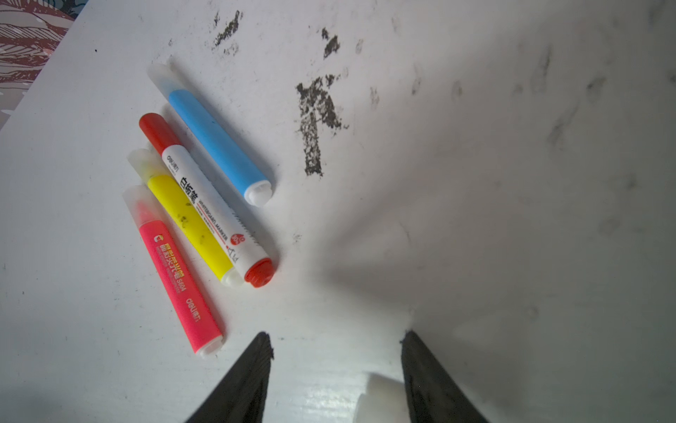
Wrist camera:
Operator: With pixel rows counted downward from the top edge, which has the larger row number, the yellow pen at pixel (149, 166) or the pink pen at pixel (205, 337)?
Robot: the pink pen
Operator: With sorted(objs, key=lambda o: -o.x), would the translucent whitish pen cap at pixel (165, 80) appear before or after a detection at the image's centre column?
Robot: after
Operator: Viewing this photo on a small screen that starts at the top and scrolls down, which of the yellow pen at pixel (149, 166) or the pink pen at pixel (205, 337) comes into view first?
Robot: the yellow pen
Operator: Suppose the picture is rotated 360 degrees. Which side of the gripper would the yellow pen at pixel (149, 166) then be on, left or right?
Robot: left
